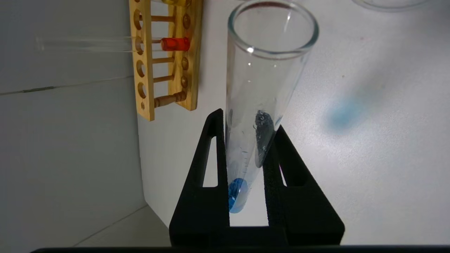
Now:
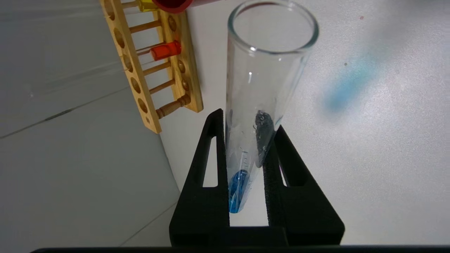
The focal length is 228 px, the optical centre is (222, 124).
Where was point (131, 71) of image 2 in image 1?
[140, 53]
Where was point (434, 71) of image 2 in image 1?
[412, 89]
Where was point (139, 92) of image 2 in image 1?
[142, 76]
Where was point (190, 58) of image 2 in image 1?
[196, 56]
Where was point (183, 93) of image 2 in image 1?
[180, 90]
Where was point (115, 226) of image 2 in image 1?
[67, 224]
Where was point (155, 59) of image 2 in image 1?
[164, 49]
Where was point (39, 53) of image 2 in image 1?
[37, 22]
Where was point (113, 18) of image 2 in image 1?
[138, 0]
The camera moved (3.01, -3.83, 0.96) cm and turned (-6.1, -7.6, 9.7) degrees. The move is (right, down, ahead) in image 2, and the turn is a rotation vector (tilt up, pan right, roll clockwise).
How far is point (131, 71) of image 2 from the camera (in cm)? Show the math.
In image 1: (140, 53)
Lens distortion: small
Corrected for the turn = (140, 53) rotated by (6.1, 7.6, -9.7) degrees = (158, 42)
Disparity in y = 42 − 71 = -29 px
Pixels from centre = 42 − 124 = -82 px
Depth = (focal length × move down − pixels from centre × move ahead) ÷ disparity = (228 × (-3.83) − (-82) × 0.96) ÷ (-29) = (-873.24 − (-78.72)) ÷ (-29) = -794.52 ÷ (-29) = 27.4 cm
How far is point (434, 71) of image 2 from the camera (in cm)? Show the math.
In image 1: (412, 89)
Lens distortion: small
Corrected for the turn = (412, 89) rotated by (6.1, 7.6, -9.7) degrees = (465, 17)
Disparity in y = 17 − 71 = -54 px
Pixels from centre = 17 − 124 = -107 px
Depth = (focal length × move down − pixels from centre × move ahead) ÷ disparity = (228 × (-3.83) − (-107) × 0.96) ÷ (-54) = (-873.24 − (-102.72)) ÷ (-54) = -770.52 ÷ (-54) = 14.3 cm
